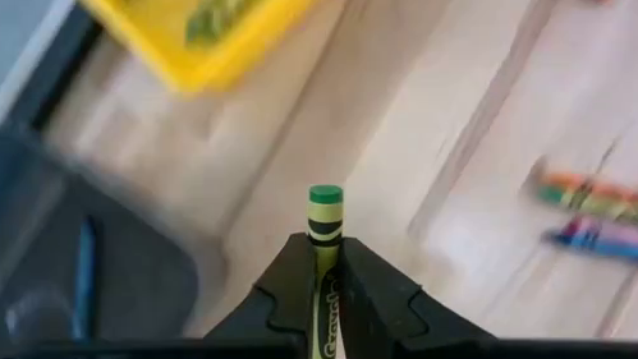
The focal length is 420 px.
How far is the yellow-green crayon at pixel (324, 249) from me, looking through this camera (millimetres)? about 96 mm
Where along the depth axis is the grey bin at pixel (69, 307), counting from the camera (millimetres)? about 245 mm
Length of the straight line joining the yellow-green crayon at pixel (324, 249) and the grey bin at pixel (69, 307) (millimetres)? about 225 mm
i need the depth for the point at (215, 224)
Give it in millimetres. about 248 mm
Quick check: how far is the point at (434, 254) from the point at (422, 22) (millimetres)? about 140 mm
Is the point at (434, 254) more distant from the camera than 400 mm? no
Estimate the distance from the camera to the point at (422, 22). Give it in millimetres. about 257 mm
